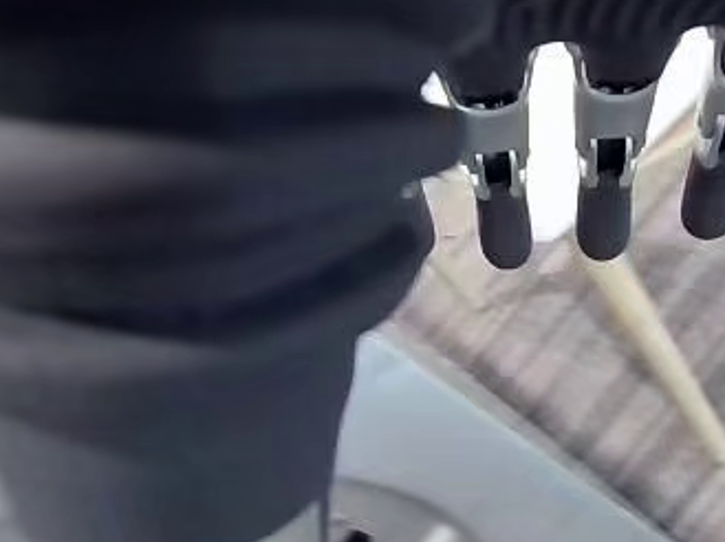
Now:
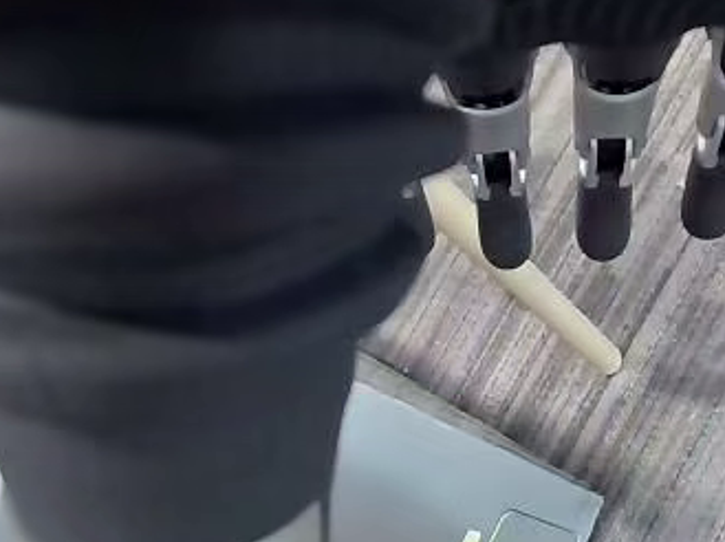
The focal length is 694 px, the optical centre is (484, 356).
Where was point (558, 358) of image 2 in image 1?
[674, 434]
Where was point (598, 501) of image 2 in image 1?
out of view
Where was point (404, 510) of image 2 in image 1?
out of view
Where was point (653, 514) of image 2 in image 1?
out of view
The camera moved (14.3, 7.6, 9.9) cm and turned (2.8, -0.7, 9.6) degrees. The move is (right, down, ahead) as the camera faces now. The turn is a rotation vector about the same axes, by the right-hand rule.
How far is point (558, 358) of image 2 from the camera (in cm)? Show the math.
Same point in image 1: (674, 434)
Lens distortion: small
Without the rotation = (674, 434) rotated by (-2.8, 0.7, -9.6) degrees = (698, 435)
Shift in x = 698 - 558 = 140 px
Pixels from centre = 698 - 484 = 214 px
Depth = (focal length · move right - pixels from centre · move ahead) / shift = (694 · 14.3 - 214 · 9.9) / 140 = (9924.2 - 2118.6) / 140 = 7805.6 / 140 = 55.8 cm
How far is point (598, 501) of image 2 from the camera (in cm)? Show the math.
Same point in image 1: out of view, so can't triangulate
Depth by eye ≈ 46.0 cm
